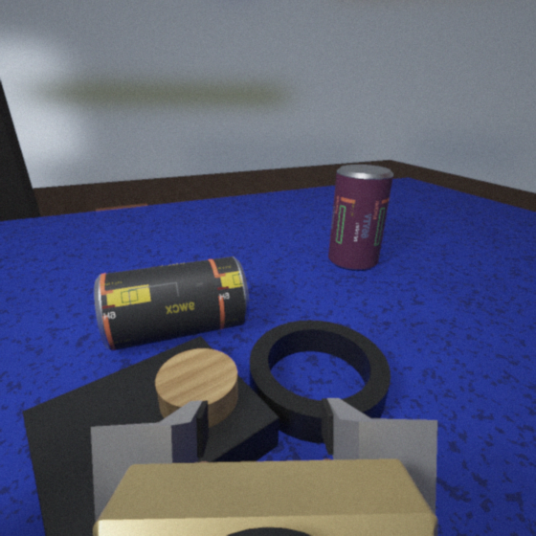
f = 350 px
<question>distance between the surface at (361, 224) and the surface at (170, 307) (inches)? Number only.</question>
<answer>9.6</answer>
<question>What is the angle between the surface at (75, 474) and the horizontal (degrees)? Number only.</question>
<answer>0</answer>
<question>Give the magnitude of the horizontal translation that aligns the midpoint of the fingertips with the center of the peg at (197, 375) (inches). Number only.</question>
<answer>2.8</answer>
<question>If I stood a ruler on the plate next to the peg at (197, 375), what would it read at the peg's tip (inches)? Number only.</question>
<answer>0.7</answer>
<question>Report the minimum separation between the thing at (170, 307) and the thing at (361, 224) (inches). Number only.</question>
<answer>6.0</answer>
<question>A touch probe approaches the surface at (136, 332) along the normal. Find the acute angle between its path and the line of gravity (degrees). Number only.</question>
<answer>83</answer>
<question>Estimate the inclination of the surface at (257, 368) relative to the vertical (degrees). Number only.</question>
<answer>90</answer>
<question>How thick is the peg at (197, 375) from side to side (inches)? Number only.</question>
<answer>2.0</answer>
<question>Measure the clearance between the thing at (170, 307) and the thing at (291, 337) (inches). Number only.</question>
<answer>1.1</answer>
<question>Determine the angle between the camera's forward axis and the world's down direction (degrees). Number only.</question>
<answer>63</answer>
